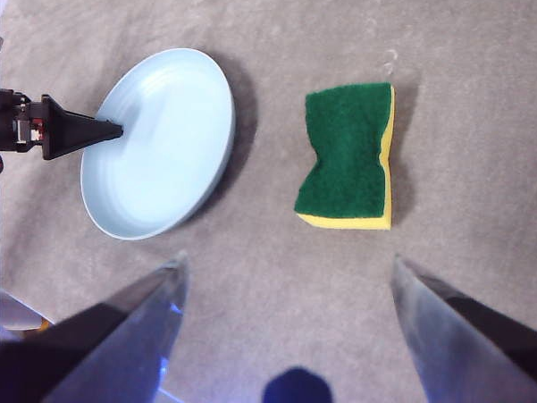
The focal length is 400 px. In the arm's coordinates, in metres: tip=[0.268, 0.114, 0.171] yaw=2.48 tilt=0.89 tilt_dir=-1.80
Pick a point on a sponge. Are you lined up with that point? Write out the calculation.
Sponge: pixel (344, 193)
Going straight down, the gripper lands at: (401, 315)
Gap right in the picture ≈ -0.023 m
Gap up in the picture ≈ 0.077 m
Picture right, in the arm's axes = (cos(yaw), sin(yaw)) = (cos(2.48), sin(2.48)) = (-0.789, 0.614)
Picture up, in the arm's axes = (-sin(yaw), cos(yaw)) = (-0.614, -0.789)
Move = gap right · picture right + gap up · picture up = -0.023 · (-0.789, 0.614) + 0.077 · (-0.614, -0.789) = (-0.029, -0.075) m
Target = tip + move = (0.268, 0.114) + (-0.029, -0.075) = (0.239, 0.039) m
Length of the move = √((-0.029)² + (-0.075)²) = 0.080 m
Lined up (within 0.02 m)? 0.080 ≥ 0.02, so no
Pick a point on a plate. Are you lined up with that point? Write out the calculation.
Plate: pixel (146, 179)
Going straight down, the gripper lands at: (401, 315)
Gap right in the picture ≈ -0.245 m
Gap up in the picture ≈ 0.142 m
Picture right, in the arm's axes = (cos(yaw), sin(yaw)) = (cos(2.48), sin(2.48)) = (-0.789, 0.614)
Picture up, in the arm's axes = (-sin(yaw), cos(yaw)) = (-0.614, -0.789)
Move = gap right · picture right + gap up · picture up = -0.245 · (-0.789, 0.614) + 0.142 · (-0.614, -0.789) = (0.106, -0.262) m
Target = tip + move = (0.268, 0.114) + (0.106, -0.262) = (0.374, -0.148) m
Length of the move = √(0.106² + (-0.262)²) = 0.283 m
Lined up (within 0.02 m)? 0.283 ≥ 0.02, so no
